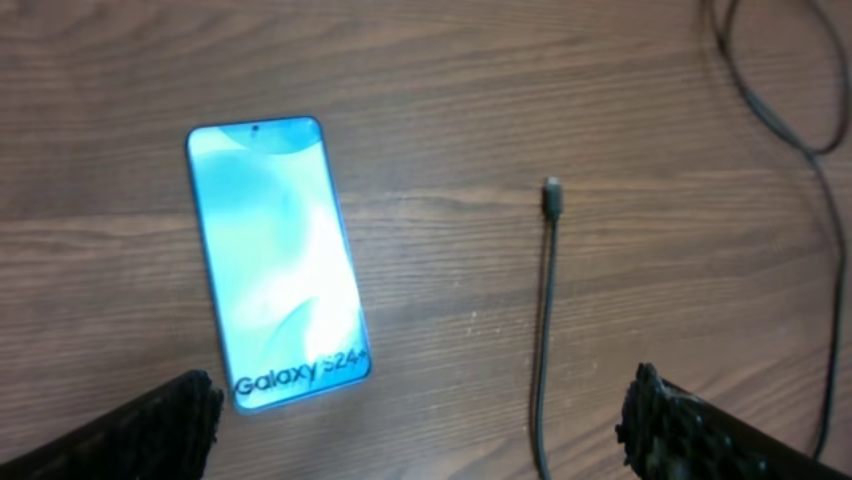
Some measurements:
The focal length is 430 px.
I'd like the real length of the slim rectangular blue-teal-screened phone, please. (in centimeters) A rough figure will do. Don't use digits.
fifteen centimetres

How wide must the gripper open to fit around the slim rectangular blue-teal-screened phone, in centimeters? A rough figure will do. Don't use digits.
seven centimetres

Estimate depth: the slim rectangular blue-teal-screened phone. (in centimeters) A rough figure will do. Don't use digits.
twenty-four centimetres

